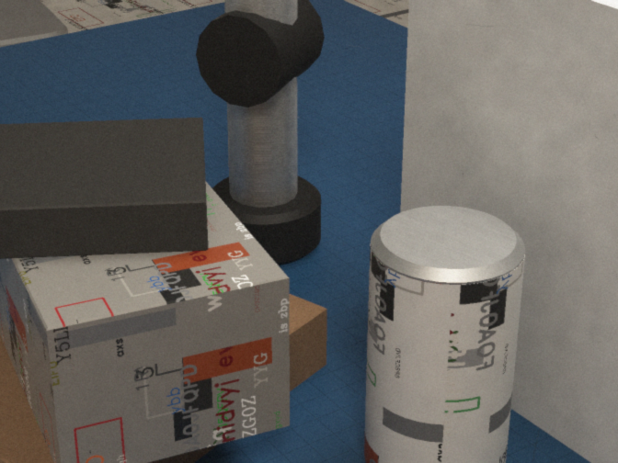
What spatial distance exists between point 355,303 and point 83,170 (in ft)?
0.724

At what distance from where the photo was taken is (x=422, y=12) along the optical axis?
2.014 ft

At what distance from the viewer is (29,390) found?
572 millimetres

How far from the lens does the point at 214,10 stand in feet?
3.970

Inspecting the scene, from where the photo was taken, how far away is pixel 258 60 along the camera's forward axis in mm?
709

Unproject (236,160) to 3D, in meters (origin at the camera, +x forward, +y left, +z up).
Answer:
(0.758, 0.043, 0.042)

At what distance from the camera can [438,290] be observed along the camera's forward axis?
522mm

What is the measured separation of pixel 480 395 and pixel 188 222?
0.479ft

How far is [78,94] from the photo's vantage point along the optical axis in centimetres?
102.0

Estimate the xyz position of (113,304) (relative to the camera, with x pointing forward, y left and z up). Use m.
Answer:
(0.512, 0.079, -0.029)

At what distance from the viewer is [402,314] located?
53.5 cm

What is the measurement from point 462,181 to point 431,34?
7.3 cm

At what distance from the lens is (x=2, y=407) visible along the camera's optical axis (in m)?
0.581

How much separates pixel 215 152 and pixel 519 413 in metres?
0.360

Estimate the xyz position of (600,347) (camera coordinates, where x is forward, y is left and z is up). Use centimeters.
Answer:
(57.9, -13.1, -5.3)

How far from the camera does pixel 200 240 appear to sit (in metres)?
0.549

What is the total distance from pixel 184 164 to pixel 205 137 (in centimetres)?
37.5
